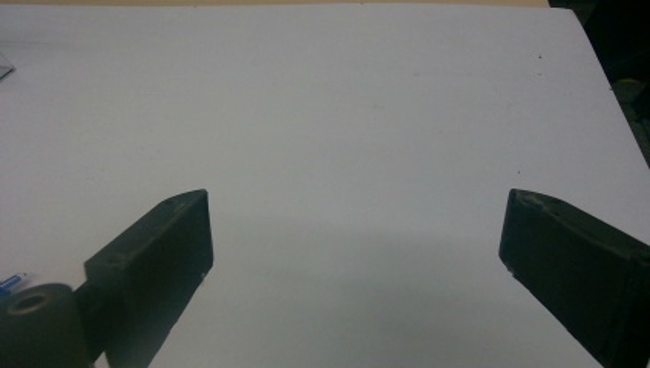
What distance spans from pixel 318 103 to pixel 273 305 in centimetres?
15.8

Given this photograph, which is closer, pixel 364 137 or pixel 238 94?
pixel 364 137

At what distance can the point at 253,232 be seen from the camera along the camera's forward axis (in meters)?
0.196

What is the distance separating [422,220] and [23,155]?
30.5cm

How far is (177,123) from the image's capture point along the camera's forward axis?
0.869 feet

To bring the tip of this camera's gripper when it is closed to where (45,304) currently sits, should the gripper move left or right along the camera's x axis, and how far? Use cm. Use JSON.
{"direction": "left", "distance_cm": 5.1}

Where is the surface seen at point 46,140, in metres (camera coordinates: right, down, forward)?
(-0.227, -0.035, 0.270)

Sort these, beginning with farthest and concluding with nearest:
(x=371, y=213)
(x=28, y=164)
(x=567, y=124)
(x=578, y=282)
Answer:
(x=28, y=164)
(x=567, y=124)
(x=371, y=213)
(x=578, y=282)

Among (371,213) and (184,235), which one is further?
(371,213)

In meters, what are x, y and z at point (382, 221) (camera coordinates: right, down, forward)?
(0.033, 0.022, 0.192)

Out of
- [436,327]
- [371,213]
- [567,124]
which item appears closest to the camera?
[436,327]

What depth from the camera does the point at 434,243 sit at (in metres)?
0.181

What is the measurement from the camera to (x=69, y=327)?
0.051m

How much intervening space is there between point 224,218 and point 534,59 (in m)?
0.271

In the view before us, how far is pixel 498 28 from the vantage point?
30.2cm

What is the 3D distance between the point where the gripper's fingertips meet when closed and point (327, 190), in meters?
0.097

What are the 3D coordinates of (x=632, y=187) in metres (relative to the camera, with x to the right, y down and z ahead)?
(0.177, 0.003, 0.190)

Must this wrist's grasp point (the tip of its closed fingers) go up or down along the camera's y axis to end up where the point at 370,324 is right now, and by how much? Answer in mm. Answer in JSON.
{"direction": "down", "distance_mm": 61}

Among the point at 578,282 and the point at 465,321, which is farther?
the point at 465,321

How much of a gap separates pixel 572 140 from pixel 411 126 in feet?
0.337

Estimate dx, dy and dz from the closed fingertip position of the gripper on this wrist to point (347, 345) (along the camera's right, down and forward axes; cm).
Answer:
(0.2, 6.9, 4.1)

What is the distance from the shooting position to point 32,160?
25.6 centimetres

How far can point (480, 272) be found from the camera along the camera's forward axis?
0.553 feet

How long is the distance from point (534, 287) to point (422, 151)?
14.8cm

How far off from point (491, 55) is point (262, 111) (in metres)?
0.195

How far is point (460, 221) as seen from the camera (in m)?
0.187

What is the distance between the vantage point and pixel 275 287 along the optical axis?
0.174 m
